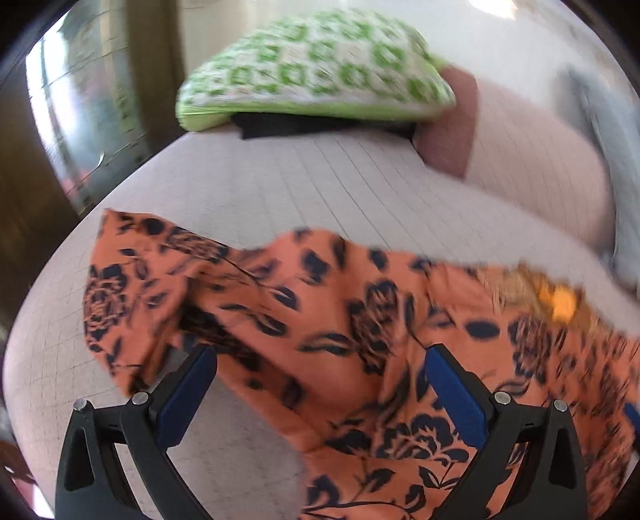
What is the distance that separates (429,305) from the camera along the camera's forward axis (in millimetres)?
182

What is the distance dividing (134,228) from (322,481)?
24.9 cm

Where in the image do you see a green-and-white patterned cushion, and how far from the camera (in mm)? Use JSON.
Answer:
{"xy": [315, 67], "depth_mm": 259}

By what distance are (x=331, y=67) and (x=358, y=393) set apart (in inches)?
15.01

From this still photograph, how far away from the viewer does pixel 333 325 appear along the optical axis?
0.505 ft

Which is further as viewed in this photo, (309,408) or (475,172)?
(475,172)

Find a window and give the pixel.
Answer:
[80, 119]

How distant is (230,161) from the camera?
0.346 m

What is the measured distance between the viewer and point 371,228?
0.260 meters

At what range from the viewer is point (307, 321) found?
0.507 ft

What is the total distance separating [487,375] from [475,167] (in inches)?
15.13

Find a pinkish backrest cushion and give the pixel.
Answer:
(532, 159)

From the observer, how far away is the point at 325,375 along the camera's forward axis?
139 mm

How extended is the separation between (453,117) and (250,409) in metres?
0.511

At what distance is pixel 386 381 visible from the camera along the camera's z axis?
144 mm

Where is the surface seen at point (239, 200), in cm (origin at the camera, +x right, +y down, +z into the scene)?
(-10.0, -9.4, 28.6)

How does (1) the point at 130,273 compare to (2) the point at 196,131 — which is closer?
(1) the point at 130,273

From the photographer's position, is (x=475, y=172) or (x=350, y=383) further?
(x=475, y=172)

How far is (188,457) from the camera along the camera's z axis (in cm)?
11.5

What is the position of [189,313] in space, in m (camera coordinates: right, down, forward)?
(-0.093, 0.027, 0.158)

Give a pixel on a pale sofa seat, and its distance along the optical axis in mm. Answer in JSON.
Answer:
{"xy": [279, 180], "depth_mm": 311}
